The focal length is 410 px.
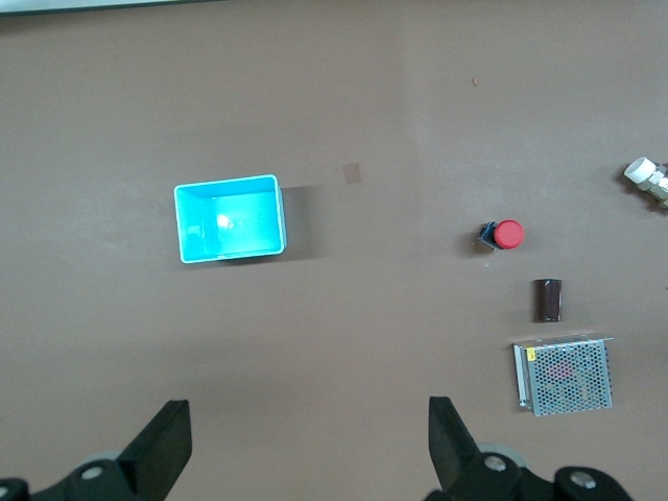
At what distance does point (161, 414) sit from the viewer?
136 mm

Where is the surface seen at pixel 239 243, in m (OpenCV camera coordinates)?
(-0.150, -0.017, 0.623)

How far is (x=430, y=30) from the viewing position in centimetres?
60.7

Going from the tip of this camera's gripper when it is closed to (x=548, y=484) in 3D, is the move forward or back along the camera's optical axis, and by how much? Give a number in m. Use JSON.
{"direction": "back", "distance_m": 0.061}

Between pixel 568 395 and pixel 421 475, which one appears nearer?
pixel 568 395

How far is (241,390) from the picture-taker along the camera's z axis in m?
0.624

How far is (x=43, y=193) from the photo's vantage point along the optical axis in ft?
2.082

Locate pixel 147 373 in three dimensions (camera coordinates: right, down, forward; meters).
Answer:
(-0.297, 0.185, 0.630)

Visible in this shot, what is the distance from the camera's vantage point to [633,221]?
597 millimetres

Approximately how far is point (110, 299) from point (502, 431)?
25.15 inches

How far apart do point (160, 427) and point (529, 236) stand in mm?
594

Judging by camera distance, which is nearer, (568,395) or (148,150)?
(568,395)

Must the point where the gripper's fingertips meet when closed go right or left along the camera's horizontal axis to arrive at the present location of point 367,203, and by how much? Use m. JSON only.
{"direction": "right", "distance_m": 0.057}

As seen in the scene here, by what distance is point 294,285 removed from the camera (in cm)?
61.9

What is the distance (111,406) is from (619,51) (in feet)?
3.104

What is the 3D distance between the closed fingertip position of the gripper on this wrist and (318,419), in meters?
0.493

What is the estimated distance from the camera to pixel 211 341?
2.051 ft

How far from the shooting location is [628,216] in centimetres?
59.7

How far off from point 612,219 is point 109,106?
789 millimetres

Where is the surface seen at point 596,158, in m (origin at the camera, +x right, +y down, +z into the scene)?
(0.387, -0.145, 0.598)

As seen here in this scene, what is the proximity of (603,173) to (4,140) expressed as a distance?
3.044 feet

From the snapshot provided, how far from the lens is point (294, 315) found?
0.619 meters

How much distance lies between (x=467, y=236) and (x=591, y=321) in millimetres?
225

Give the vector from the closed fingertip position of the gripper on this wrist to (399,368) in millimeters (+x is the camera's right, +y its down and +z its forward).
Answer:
(104, 111, 449)
